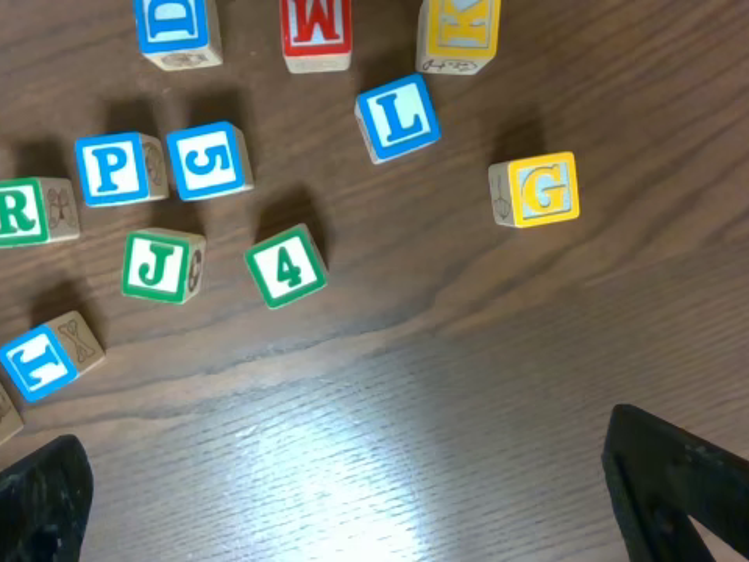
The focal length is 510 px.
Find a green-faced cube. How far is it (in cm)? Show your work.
Pixel: (164, 252)
Endpoints: (158, 299), (169, 230)
Span in the image = sqrt((169 - 158)^2 + (299 - 230)^2) = 70 px
True span: about 3.3 cm
Distance from the camera = focal length * true span / span in the image = 510 * 3.3 / 70 = 24.0 cm
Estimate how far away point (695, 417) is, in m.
0.28
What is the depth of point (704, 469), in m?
0.07
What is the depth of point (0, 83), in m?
0.25
